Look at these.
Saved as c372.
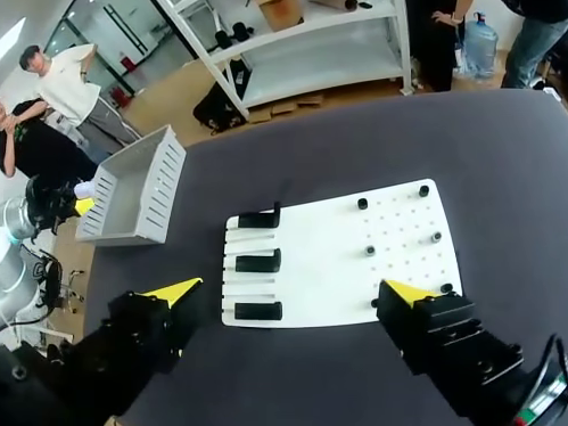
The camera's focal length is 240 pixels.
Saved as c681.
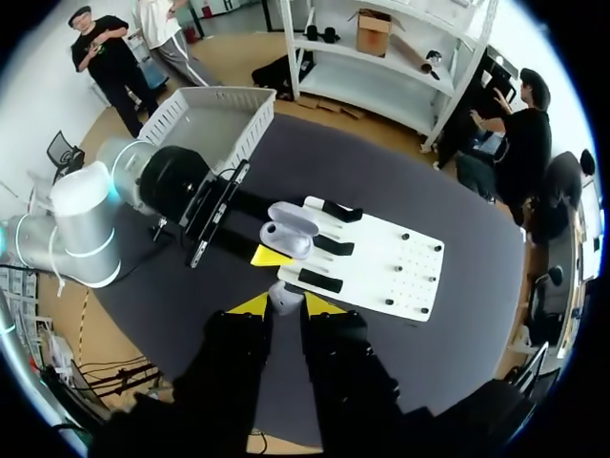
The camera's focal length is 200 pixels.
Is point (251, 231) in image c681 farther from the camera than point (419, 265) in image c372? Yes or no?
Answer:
Yes
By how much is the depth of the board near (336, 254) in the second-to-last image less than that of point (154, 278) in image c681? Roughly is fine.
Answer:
6 centimeters
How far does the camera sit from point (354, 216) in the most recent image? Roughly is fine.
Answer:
Around 32 centimeters
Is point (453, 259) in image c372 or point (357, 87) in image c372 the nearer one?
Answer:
Point (453, 259) in image c372
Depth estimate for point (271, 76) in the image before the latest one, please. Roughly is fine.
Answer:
Around 152 centimeters
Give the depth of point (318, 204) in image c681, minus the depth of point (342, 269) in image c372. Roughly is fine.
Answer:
9 centimeters
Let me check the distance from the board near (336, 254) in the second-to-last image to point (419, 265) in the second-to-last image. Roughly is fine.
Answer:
Around 10 centimeters
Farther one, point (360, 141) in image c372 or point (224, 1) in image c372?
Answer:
Point (224, 1) in image c372
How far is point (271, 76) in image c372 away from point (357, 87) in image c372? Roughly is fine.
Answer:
Around 62 centimeters
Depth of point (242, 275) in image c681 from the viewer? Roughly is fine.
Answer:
Around 34 centimeters
